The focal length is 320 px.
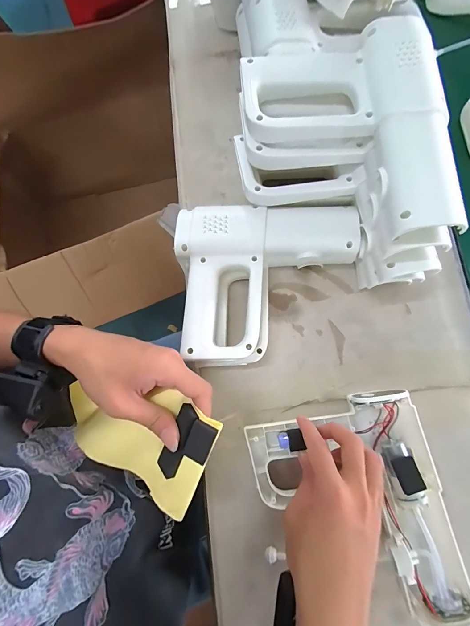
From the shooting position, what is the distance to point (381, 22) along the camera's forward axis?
0.28 metres

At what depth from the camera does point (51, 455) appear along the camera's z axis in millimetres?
297

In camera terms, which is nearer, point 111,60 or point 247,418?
point 247,418

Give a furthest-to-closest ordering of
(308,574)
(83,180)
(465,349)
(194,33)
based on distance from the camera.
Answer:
(83,180) > (194,33) > (465,349) > (308,574)

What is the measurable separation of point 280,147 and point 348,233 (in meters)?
0.12

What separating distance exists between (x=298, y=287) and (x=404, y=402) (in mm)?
174

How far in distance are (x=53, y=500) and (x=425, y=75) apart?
1.557 ft

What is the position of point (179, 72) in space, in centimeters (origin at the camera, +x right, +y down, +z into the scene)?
(-8.2, -35.8, 45.9)

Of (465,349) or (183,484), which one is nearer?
(183,484)

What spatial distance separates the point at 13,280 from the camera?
2.562 ft

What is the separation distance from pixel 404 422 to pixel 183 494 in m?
0.24

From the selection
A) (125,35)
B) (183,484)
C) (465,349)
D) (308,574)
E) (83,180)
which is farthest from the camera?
(83,180)

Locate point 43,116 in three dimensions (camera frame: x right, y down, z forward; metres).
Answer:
(-0.568, -0.584, 0.924)

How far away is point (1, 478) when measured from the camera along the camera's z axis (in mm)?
229

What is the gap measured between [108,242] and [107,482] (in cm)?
60.5

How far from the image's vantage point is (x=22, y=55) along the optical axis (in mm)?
718

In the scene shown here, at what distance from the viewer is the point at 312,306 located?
0.39m

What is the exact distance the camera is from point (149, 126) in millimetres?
1077

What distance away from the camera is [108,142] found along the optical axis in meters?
1.08

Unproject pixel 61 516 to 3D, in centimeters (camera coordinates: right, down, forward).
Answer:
(-14.3, 16.7, 26.6)

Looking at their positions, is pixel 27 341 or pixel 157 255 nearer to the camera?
pixel 27 341

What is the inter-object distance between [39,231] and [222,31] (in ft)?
3.35

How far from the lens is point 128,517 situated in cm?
33.4
